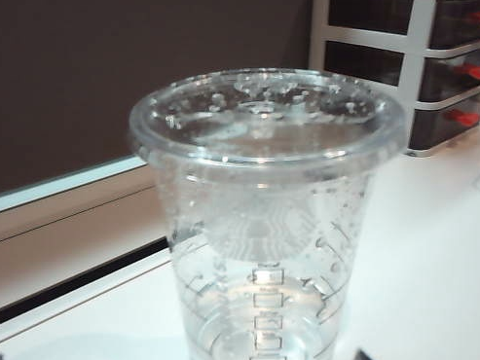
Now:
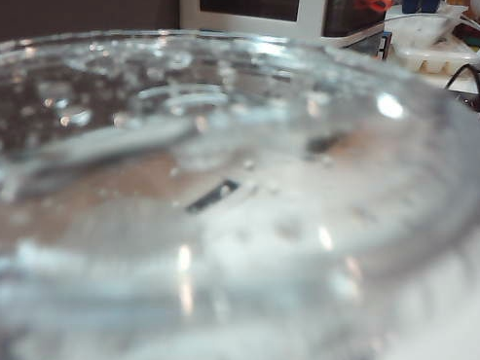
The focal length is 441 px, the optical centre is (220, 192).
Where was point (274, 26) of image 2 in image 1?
[388, 38]
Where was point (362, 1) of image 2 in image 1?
[476, 16]
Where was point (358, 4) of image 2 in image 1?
[471, 19]
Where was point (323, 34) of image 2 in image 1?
[429, 47]
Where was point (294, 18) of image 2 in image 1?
[405, 33]
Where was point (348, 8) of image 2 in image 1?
[455, 24]
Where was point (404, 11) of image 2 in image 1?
out of view
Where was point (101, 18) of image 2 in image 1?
[246, 34]
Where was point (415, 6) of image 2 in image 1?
out of view
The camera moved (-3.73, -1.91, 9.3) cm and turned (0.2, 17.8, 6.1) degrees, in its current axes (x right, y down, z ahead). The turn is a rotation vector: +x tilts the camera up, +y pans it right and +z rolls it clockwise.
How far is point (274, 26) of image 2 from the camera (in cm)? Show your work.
Match in image 1: (388, 38)
Lens distortion: small
With the camera's turn undone = (388, 38) rotated by (-0.2, -17.8, -6.1) degrees = (228, 40)
Shift in x = 228 - 274 = -46 px
Pixels from centre = 228 - 220 = 8 px
Depth = (focal length · move right - pixels from centre · move ahead) / shift = (441 · (-3.73) - 8 · 9.3) / (-46) = (-1644.93 - 74.4) / (-46) = -1719.33 / (-46) = 37.4 cm
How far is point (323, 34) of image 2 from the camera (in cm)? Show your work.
Match in image 1: (429, 47)
Lens distortion: small
With the camera's turn undone = (429, 47) rotated by (-0.2, -17.8, -6.1) degrees = (264, 48)
Shift in x = 264 - 323 = -59 px
Pixels from centre = 264 - 220 = 44 px
Depth = (focal length · move right - pixels from centre · move ahead) / shift = (441 · (-3.73) - 44 · 9.3) / (-59) = (-1644.93 - 409.2) / (-59) = -2054.13 / (-59) = 34.8 cm
